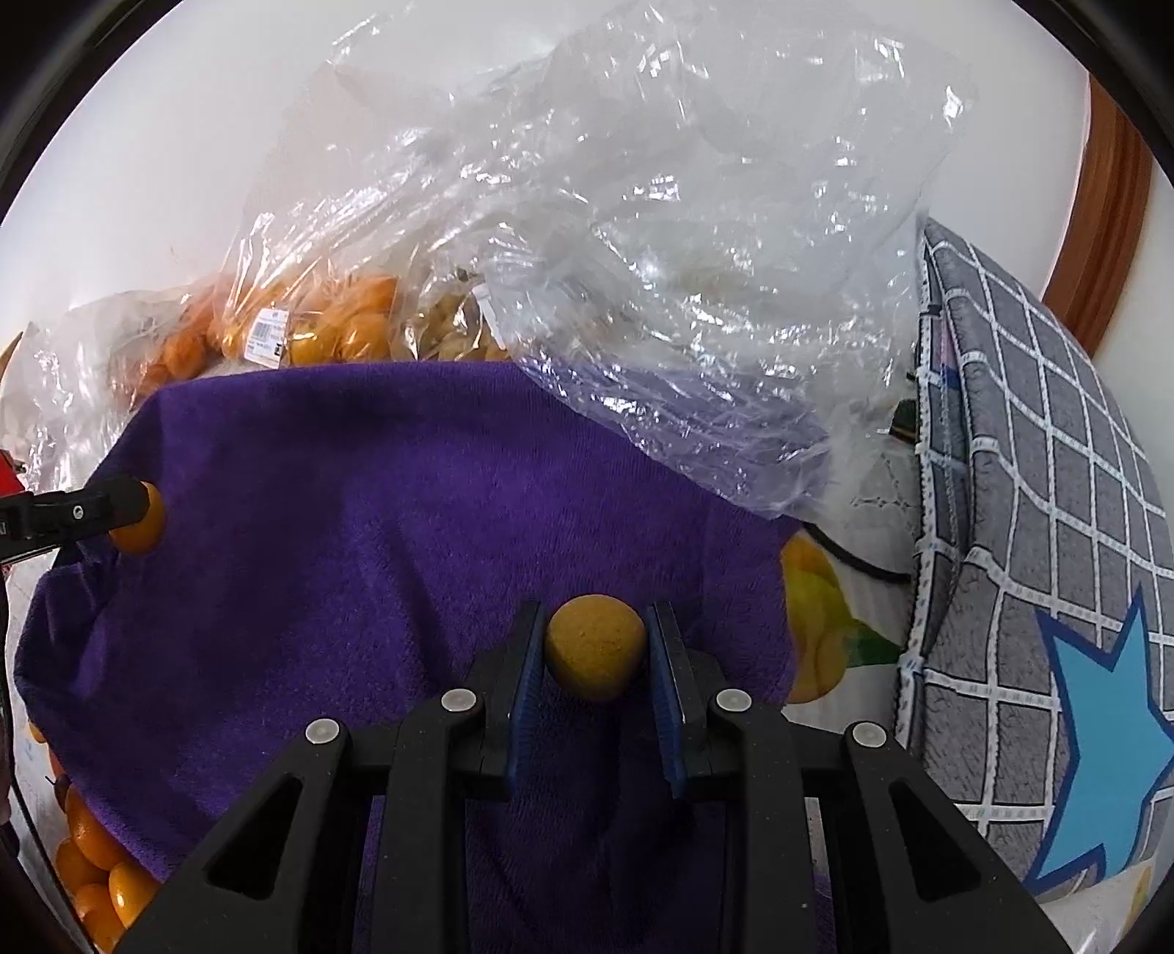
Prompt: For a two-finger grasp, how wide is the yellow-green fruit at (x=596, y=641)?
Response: About 2.4 centimeters.

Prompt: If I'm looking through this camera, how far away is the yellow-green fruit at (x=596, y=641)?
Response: About 10.5 centimeters.

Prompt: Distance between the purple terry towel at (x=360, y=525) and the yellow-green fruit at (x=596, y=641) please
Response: About 10.8 centimeters.

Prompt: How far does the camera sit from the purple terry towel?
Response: About 15.7 centimeters.

